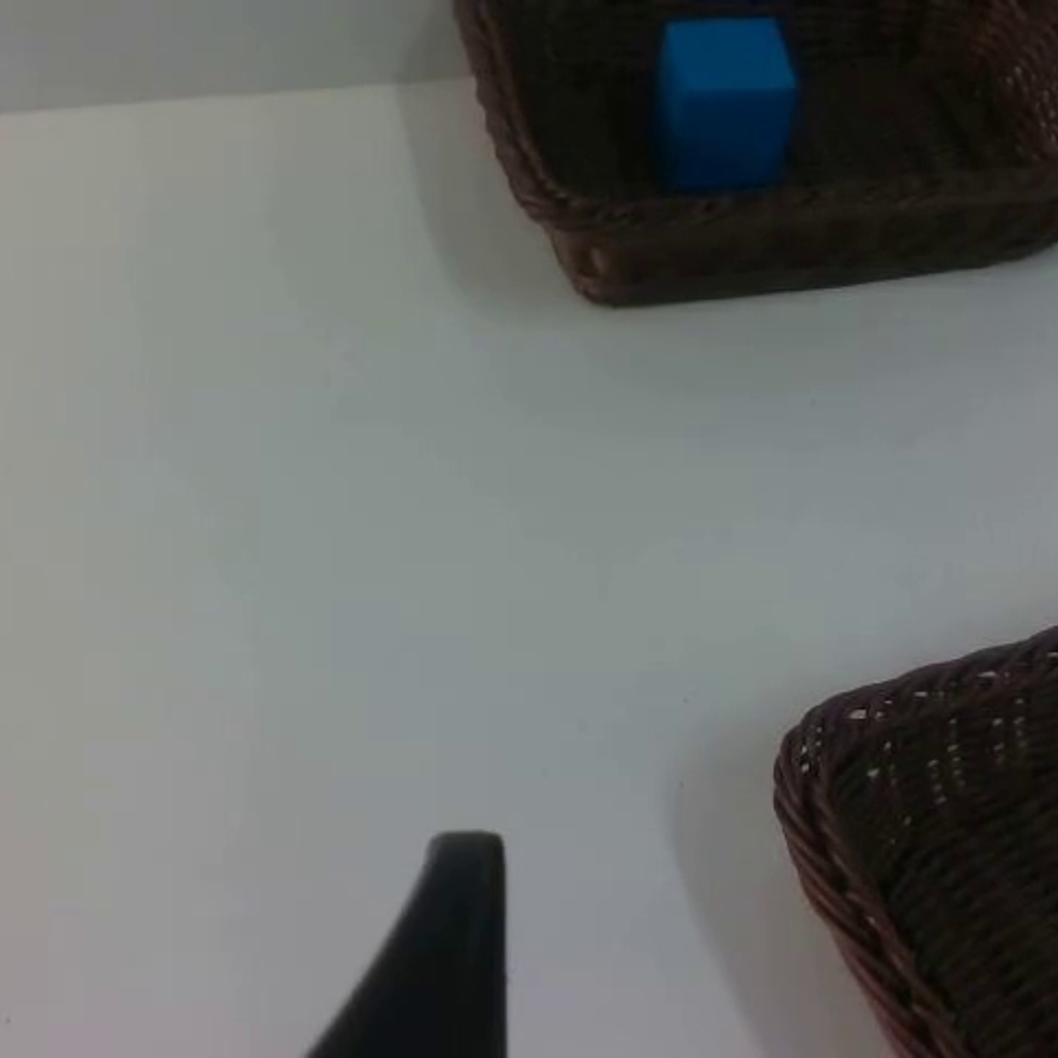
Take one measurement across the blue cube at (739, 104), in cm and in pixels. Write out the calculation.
Actual span ≈ 5.8 cm
Edges: (657, 104), (794, 104)
Span in pixels = 794 - 657 = 137 px
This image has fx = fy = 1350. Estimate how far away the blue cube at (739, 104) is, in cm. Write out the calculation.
Distance from the camera = focal length × actual span / span in pixels = 1350 × 5.8 / 137 = 57.2 cm
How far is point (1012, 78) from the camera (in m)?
0.646
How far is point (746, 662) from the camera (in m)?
0.489
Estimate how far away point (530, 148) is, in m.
0.537
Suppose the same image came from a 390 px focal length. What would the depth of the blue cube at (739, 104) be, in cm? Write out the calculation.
Distance from the camera = focal length × actual span / span in pixels = 390 × 5.8 / 137 = 16.5 cm
